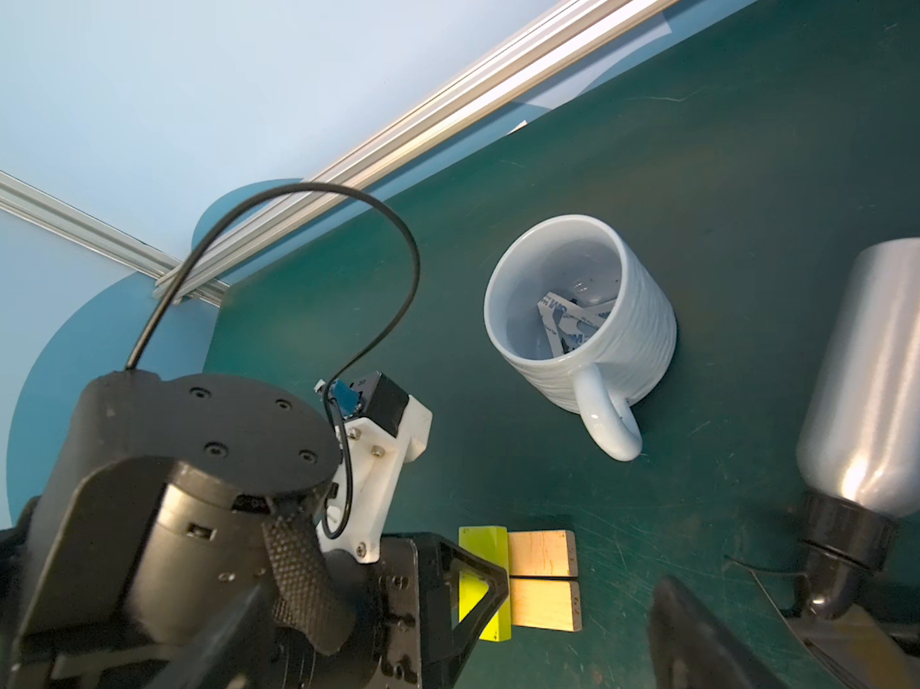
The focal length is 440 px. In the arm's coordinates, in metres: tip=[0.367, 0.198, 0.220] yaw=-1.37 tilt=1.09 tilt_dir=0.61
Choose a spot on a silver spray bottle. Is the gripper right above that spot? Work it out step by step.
Silver spray bottle: pixel (892, 378)
Going straight down, the gripper lands at: (671, 603)
Gap right in the image ≈ 0.115 m
Gap up in the image ≈ 0.078 m
Image right, in the arm's axes = (cos(yaw), sin(yaw)) = (cos(-1.37), sin(-1.37)) = (0.199, -0.980)
Image up, in the arm's axes = (-sin(yaw), cos(yaw)) = (0.980, 0.199)
Move = gap right × image right + gap up × image up = 0.115 × (0.199, -0.980) + 0.078 × (0.980, 0.199) = (0.099, -0.097) m
Goal = tip + move = (0.367, 0.198) + (0.099, -0.097) = (0.466, 0.101) m
Length of the move = √(0.099² + (-0.097)²) = 0.139 m
Lined up (within 0.02 m)? 0.139 ≥ 0.02, so no
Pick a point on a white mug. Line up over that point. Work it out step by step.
White mug: pixel (581, 315)
Going straight down, the gripper lands at: (671, 603)
Gap right in the image ≈ -0.017 m
Gap up in the image ≈ 0.173 m
Image right, in the arm's axes = (cos(yaw), sin(yaw)) = (cos(-1.37), sin(-1.37)) = (0.199, -0.980)
Image up, in the arm's axes = (-sin(yaw), cos(yaw)) = (0.980, 0.199)
Move = gap right × image right + gap up × image up = -0.017 × (0.199, -0.980) + 0.173 × (0.980, 0.199) = (0.166, 0.051) m
Goal = tip + move = (0.367, 0.198) + (0.166, 0.051) = (0.533, 0.249) m
Length of the move = √(0.166² + 0.051²) = 0.174 m
Already lined up (within 0.02 m)? 0.174 ≥ 0.02, so no
